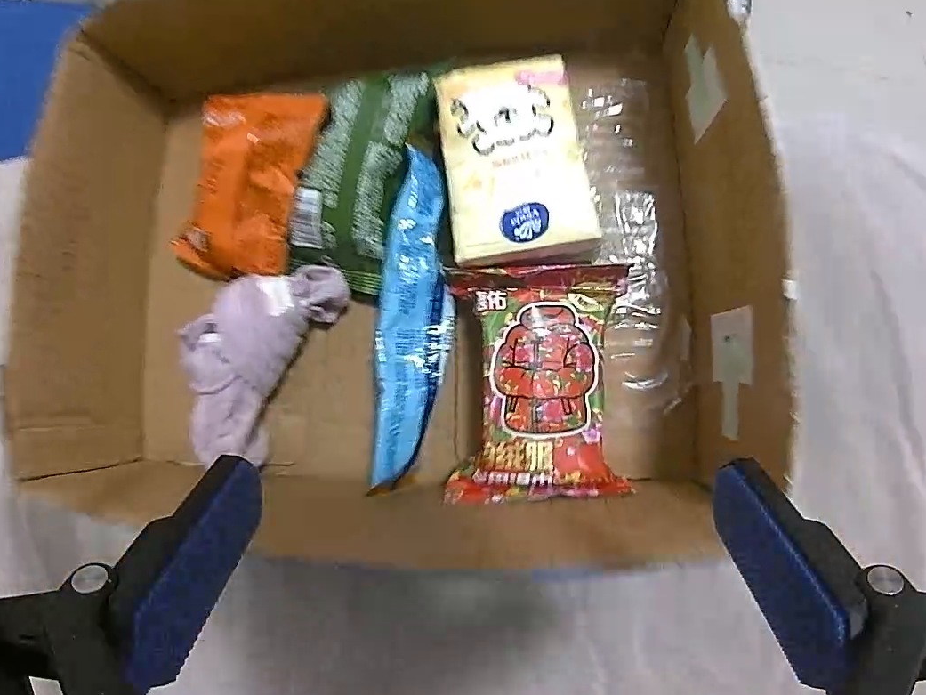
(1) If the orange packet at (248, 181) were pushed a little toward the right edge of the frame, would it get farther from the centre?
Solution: No
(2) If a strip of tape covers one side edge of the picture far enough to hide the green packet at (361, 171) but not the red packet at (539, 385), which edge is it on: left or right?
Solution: Left
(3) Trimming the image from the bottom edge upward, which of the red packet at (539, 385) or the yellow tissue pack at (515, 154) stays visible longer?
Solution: The yellow tissue pack
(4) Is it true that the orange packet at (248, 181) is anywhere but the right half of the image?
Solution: Yes
